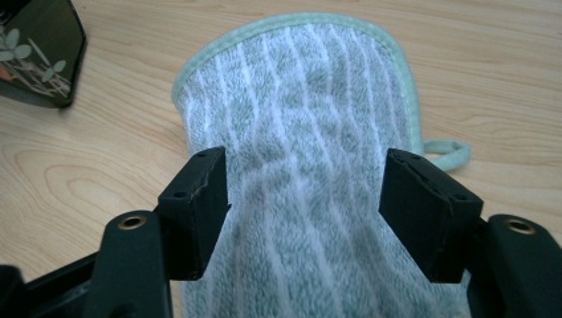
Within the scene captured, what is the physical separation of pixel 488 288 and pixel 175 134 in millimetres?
177

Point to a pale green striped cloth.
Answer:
[298, 100]

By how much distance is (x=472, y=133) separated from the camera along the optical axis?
17.7 centimetres

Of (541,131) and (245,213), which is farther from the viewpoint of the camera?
(541,131)

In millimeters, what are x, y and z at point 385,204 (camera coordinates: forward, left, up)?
(95, -35, -15)

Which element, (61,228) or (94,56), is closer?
(61,228)

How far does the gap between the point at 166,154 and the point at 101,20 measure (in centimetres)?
21.2

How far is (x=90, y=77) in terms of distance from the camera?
234 millimetres

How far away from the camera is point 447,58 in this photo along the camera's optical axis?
22.5 cm

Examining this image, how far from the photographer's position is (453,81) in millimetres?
208

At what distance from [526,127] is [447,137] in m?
0.05

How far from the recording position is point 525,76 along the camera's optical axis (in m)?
0.21

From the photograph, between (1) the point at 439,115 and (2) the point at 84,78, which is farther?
(2) the point at 84,78

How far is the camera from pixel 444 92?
0.20 meters

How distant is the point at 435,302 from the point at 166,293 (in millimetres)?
84

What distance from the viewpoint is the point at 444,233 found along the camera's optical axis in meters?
0.07

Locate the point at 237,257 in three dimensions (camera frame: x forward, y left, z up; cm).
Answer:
(9.4, 1.4, -3.2)

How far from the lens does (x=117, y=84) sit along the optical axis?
226mm
